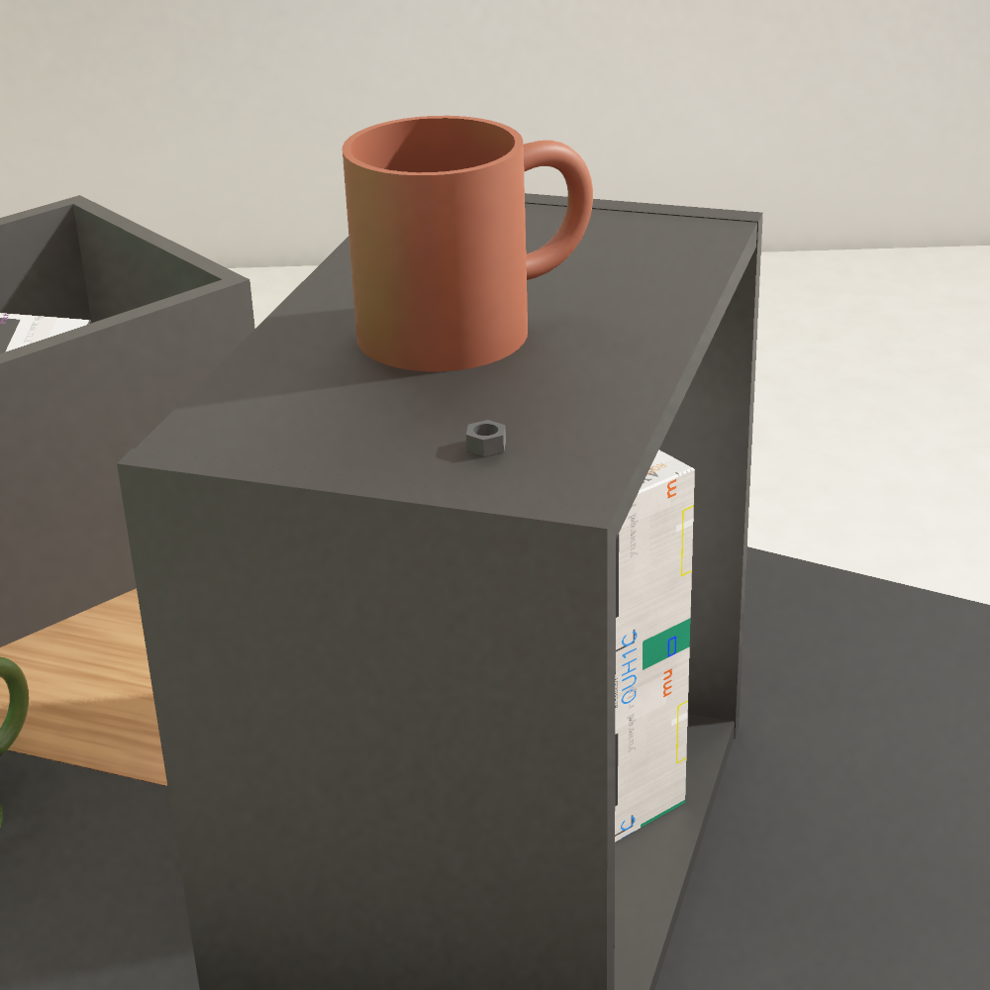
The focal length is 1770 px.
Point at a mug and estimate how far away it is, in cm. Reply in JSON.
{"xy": [449, 238], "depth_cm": 63.7}
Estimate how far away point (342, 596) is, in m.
0.61
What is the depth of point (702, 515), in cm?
86.5
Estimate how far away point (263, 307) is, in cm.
372.3
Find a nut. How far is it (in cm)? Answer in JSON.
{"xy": [485, 438], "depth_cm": 60.2}
